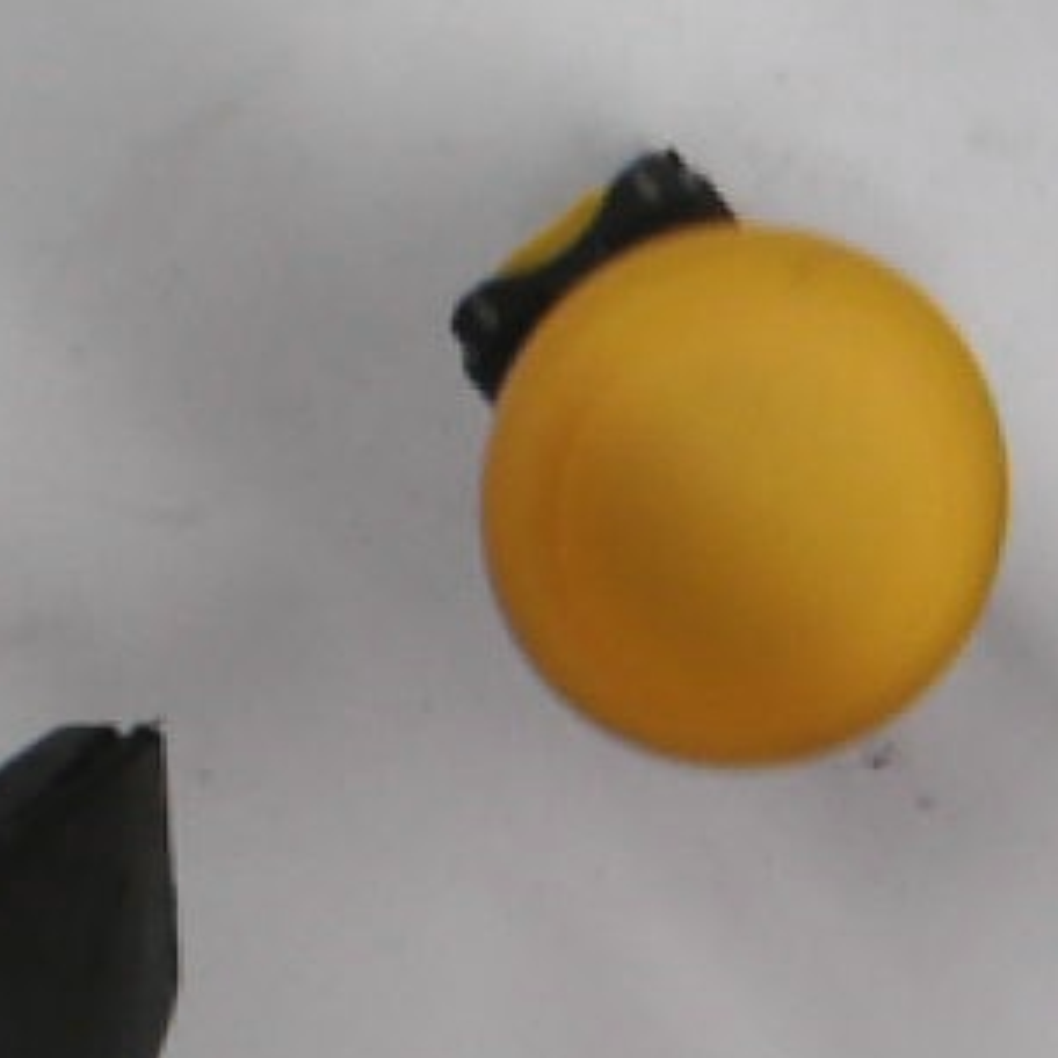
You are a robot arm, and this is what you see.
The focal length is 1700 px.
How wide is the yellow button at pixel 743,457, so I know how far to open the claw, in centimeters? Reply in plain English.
Probably around 3.7 cm.

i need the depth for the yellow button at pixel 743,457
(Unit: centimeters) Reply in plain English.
Somewhere near 11.9 cm.

